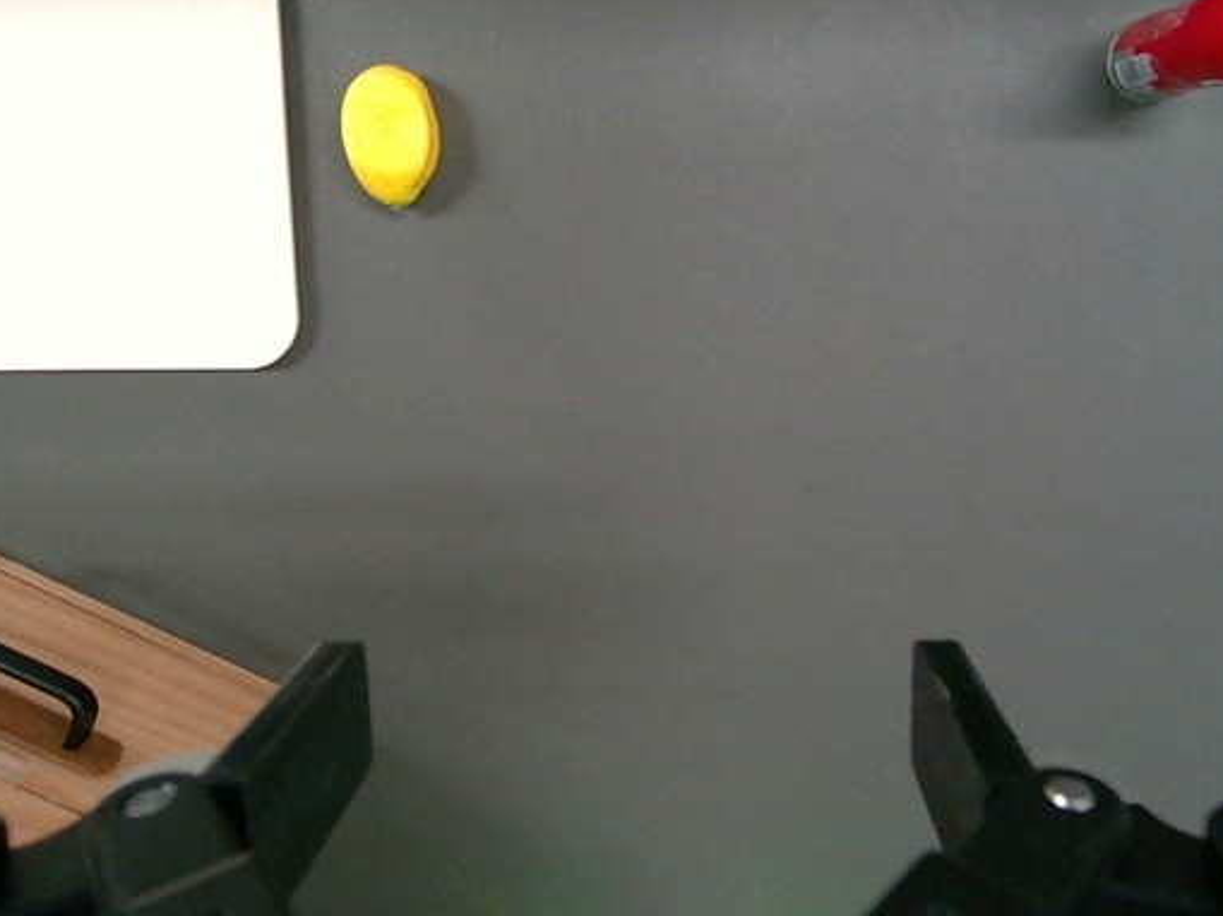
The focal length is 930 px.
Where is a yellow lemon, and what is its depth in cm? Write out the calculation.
Pixel: (392, 140)
Edges: (390, 66), (390, 205)
Span in the image = 205 - 66 = 139 px
True span ~ 8.4 cm
Depth = focal length * true span / span in the image = 930 * 8.4 / 139 = 56.2 cm
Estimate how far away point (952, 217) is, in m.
0.61
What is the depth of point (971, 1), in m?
0.59
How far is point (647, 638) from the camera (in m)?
0.65
